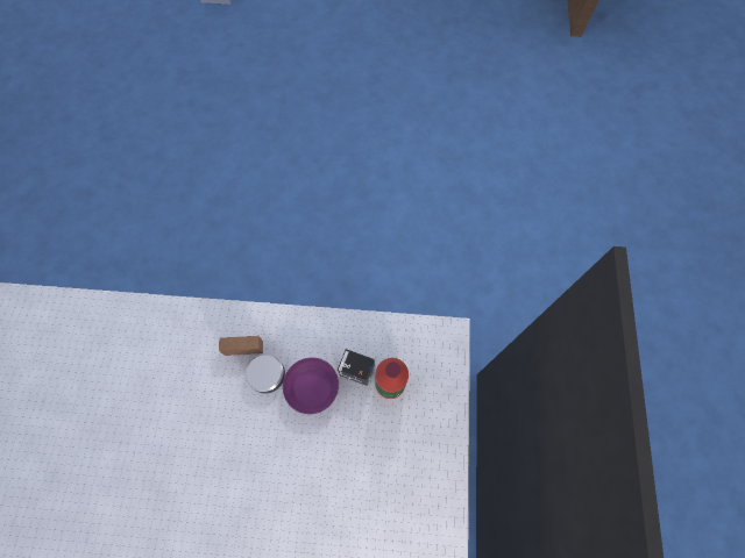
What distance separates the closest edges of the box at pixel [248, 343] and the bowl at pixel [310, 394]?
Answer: Around 3.2 in
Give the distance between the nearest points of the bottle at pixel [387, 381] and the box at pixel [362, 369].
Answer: Around 0.5 in
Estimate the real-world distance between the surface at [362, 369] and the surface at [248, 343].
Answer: Around 10.4 in
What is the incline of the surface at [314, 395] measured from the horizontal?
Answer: Around 0 degrees
